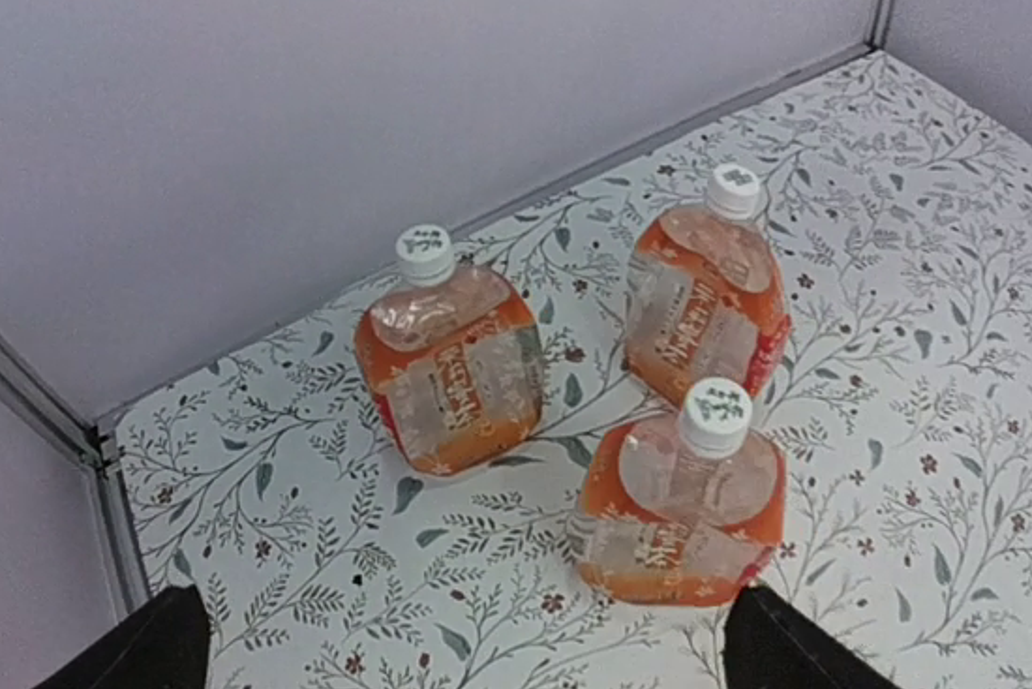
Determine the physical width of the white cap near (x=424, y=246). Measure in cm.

2.9 cm

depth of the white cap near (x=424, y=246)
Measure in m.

Somewhere near 0.333 m.

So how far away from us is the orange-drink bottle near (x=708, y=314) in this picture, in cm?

38.4 cm.

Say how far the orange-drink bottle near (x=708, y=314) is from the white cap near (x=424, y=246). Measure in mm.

Around 185 mm.

